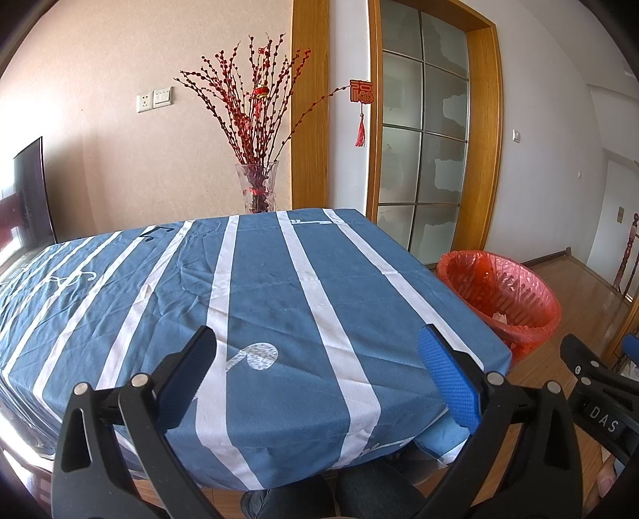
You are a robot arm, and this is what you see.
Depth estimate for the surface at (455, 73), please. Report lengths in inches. 45.3 inches.
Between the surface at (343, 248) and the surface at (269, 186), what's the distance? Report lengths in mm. 361 millimeters.
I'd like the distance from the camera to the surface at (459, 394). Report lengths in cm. 6.8 centimeters.
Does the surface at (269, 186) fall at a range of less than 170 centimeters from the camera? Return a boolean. True
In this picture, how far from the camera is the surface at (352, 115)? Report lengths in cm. 93.9 centimeters.
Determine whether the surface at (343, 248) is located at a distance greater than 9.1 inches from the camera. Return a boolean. True
